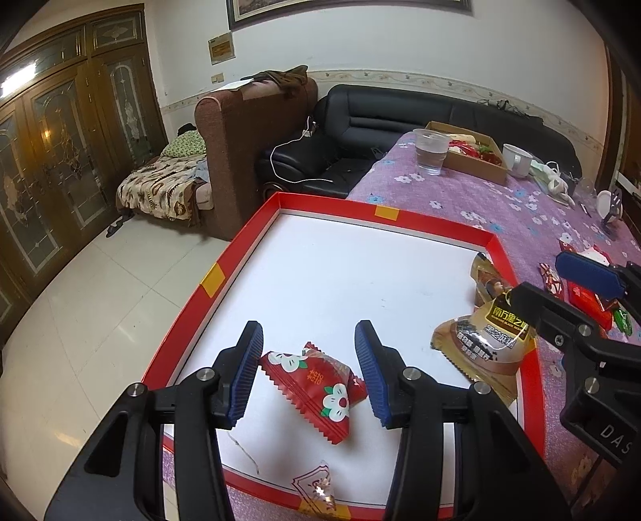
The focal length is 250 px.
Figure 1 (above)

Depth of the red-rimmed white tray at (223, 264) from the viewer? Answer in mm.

It's about 197 mm away.

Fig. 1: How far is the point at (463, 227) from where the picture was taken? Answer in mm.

It's 230 mm away.

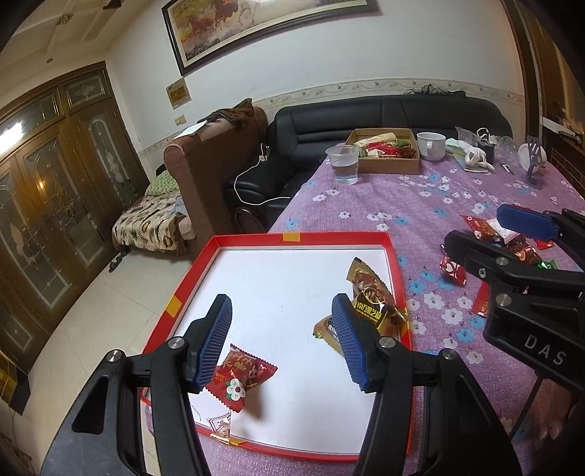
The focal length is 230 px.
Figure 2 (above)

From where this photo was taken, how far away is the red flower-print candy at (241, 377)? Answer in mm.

Roughly 161 mm.

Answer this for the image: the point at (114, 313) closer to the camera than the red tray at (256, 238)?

no

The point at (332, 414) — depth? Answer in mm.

Roughly 144 mm from the viewpoint.

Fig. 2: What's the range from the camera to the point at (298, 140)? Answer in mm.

I'd say 1539 mm.

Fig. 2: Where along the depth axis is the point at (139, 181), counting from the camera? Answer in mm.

2690 mm.

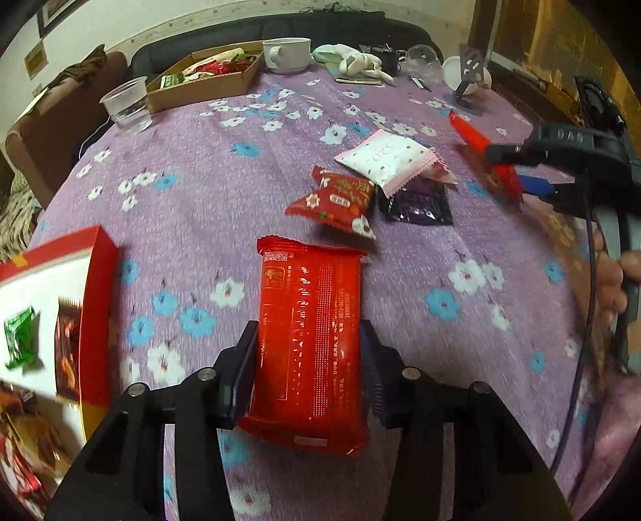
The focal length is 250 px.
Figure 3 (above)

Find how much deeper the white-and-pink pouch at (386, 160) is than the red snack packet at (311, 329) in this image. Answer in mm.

By about 43 mm.

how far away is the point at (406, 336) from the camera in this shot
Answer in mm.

Its depth is about 125 mm.

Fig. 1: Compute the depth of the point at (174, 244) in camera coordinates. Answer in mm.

I'd estimate 1601 mm.

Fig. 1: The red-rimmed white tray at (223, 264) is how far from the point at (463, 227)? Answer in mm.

Best guess: 245 mm.

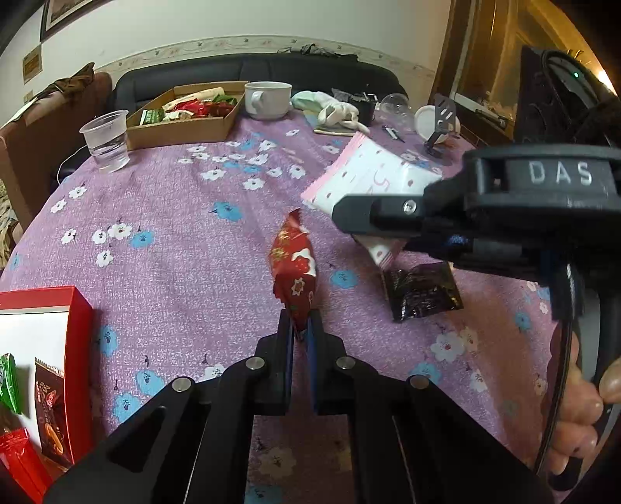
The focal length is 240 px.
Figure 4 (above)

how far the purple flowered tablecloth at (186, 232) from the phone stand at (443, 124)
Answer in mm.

Roughly 445 mm.

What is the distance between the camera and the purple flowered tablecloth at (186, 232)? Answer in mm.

It's about 184 mm away.

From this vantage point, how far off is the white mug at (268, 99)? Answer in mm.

That's 336 mm.

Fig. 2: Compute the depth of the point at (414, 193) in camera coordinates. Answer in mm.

369 mm, roughly.

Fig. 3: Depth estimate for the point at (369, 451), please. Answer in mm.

Roughly 93 mm from the viewpoint.

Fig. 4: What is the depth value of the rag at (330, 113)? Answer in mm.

Maybe 349 mm.

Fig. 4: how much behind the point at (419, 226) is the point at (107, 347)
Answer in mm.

Estimated 29 mm.

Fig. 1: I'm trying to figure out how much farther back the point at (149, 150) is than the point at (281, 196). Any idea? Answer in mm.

Close to 2053 mm.

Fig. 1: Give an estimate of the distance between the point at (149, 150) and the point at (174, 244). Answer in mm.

Estimated: 1731 mm.

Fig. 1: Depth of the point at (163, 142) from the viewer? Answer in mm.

Estimated at 2475 mm.

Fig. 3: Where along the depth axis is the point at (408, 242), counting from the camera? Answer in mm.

The point at (408, 242) sits about 158 mm away.

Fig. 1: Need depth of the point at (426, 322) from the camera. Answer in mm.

The camera is 175 mm from the point at (426, 322).

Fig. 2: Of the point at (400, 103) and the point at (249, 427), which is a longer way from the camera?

The point at (400, 103).

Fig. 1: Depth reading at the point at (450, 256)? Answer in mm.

Depth: 231 mm.

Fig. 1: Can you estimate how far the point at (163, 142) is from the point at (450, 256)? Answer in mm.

Approximately 3362 mm.

